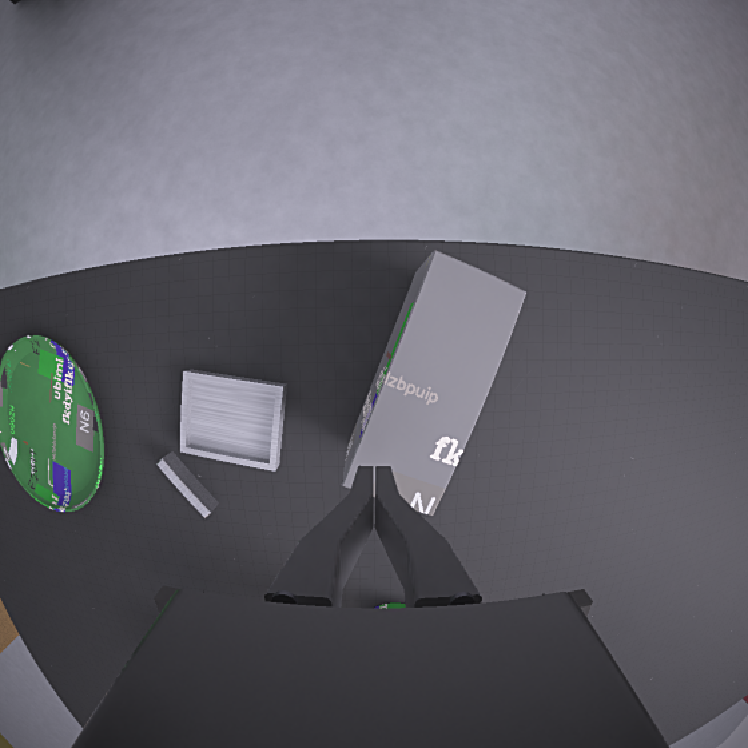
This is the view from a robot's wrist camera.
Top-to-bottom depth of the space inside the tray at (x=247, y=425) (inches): 0.3
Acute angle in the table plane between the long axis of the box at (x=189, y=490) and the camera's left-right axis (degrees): 49
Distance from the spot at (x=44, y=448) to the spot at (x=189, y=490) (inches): 6.5
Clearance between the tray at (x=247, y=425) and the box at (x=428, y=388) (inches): 1.8
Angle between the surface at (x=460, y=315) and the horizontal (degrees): 0
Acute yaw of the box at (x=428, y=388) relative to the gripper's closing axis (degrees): 69
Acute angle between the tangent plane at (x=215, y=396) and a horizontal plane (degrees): 0
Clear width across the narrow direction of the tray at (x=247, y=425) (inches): 1.9
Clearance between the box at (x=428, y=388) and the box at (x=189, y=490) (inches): 4.3
